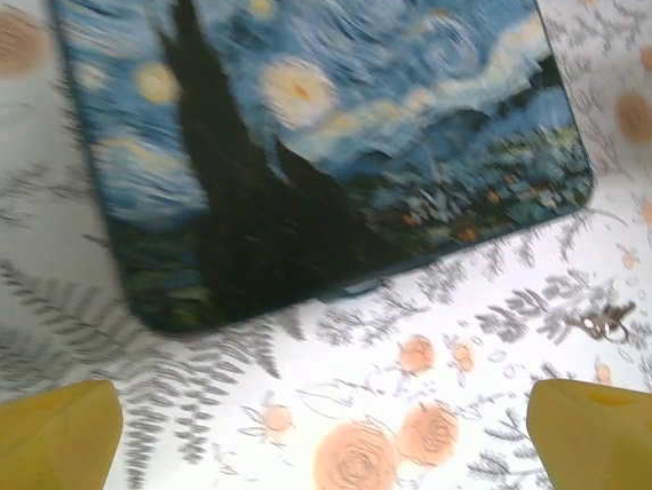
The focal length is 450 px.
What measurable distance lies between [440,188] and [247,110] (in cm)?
6.6

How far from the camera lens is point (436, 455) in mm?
214

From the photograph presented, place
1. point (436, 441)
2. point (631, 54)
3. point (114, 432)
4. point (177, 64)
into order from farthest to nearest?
point (631, 54), point (436, 441), point (177, 64), point (114, 432)

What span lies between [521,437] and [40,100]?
273 mm

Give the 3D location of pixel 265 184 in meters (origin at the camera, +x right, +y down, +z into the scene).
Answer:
(-0.017, -0.017, 0.126)

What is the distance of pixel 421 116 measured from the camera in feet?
0.48

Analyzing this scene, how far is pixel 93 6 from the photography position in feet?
0.38

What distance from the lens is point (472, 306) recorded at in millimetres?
233

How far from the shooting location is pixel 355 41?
142mm

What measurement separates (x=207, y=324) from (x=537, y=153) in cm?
13.1

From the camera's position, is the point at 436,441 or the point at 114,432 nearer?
the point at 114,432

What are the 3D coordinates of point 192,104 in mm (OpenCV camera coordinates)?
(-37, -39, 122)

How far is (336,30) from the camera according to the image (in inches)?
5.52

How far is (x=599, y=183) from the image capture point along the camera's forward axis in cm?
27.9

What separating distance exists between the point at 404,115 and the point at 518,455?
18.9 centimetres

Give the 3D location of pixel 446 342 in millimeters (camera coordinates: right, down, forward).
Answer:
(61, 49, 224)

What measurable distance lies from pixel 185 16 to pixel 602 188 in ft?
0.88

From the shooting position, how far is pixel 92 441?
8.6 cm

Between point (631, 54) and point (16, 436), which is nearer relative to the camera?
point (16, 436)

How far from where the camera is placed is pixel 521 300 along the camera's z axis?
0.24 metres

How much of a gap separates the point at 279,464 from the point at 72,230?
0.13 meters

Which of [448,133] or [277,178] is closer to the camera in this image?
[277,178]

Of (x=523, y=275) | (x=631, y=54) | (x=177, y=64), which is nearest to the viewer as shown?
(x=177, y=64)
